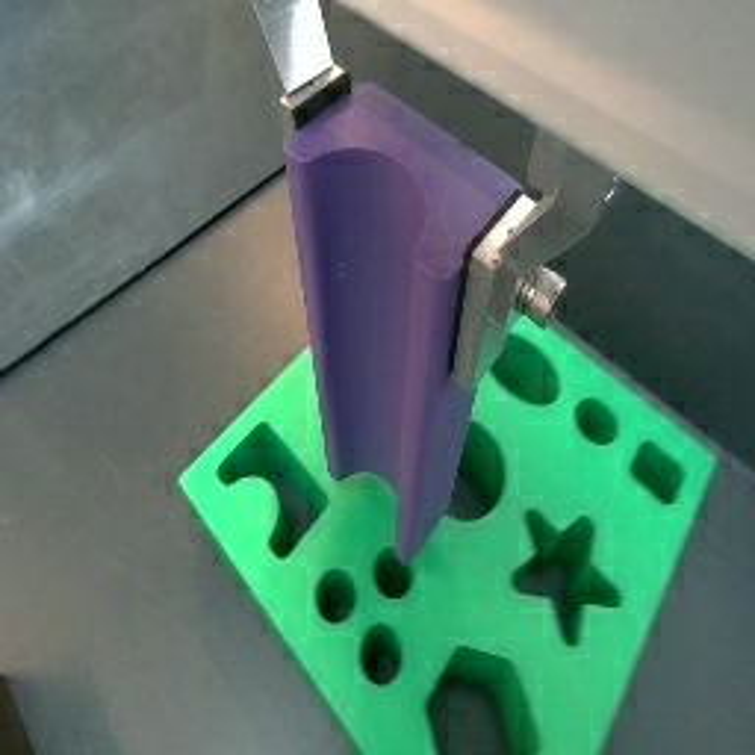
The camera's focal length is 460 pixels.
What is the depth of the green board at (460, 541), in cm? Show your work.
Physical size ≈ 23.6 cm
Edges: (317, 685), (621, 381)
Size in pixels = sqrt((621 - 317)^2 + (685 - 381)^2) = 430 px
Distance from the camera = focal length * physical size / size in pixels = 460 * 23.6 / 430 = 25.2 cm
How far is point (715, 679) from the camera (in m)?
0.27
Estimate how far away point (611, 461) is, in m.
0.28
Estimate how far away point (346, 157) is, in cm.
12.5
